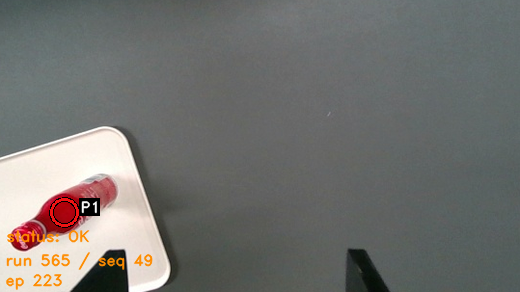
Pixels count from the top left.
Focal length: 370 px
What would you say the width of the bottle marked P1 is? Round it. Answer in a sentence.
A grasp on the bottle marked P1 requires a jaw opening of about 2 in.

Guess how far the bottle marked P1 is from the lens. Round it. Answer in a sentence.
The camera sees the bottle marked P1 at a depth of 18 in.

